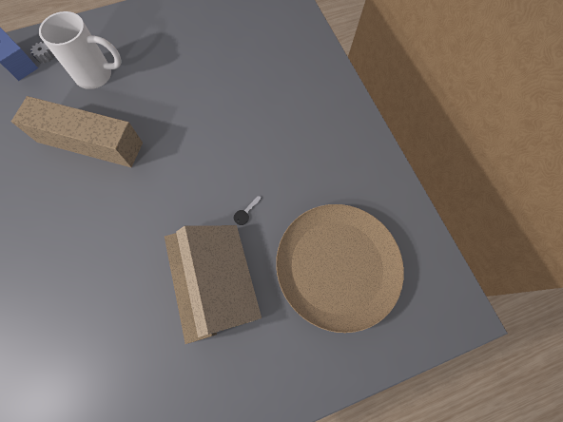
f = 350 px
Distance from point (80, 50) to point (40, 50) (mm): 140 mm
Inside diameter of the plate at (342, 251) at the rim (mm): 174 mm
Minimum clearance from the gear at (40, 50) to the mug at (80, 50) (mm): 50 mm
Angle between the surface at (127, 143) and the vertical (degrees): 0°
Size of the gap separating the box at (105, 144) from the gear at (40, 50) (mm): 120 mm
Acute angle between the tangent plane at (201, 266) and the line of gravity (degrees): 45°
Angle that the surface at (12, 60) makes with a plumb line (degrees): 1°
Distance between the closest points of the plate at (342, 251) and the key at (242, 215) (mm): 61 mm
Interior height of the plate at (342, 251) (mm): 17 mm
